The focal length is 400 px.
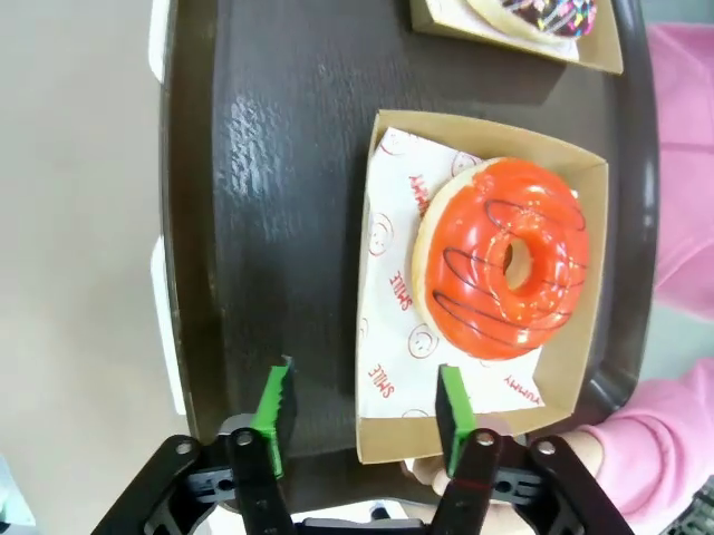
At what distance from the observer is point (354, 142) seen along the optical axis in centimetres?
17.6

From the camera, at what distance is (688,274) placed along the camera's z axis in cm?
37.5

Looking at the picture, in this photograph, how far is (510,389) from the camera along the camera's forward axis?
21.2 centimetres

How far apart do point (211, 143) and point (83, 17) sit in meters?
0.305

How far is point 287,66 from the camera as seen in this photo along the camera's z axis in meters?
0.160

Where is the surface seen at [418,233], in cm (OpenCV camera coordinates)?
(2.6, -1.8, 16.8)

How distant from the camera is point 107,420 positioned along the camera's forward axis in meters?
0.345

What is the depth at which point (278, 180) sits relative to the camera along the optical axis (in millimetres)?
170

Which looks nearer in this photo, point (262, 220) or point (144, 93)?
point (262, 220)

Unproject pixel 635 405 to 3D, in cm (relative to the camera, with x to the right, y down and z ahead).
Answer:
(19.6, 9.1, 22.8)

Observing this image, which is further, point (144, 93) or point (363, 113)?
point (144, 93)

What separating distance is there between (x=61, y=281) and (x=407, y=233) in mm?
333

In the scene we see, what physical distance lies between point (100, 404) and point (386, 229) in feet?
1.170

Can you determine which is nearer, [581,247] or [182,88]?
[182,88]

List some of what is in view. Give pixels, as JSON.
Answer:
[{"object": "red-iced donut", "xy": [509, 258]}]

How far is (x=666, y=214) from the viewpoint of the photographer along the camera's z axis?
1.251 feet

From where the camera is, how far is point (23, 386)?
0.309 meters

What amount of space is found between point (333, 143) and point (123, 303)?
277 millimetres
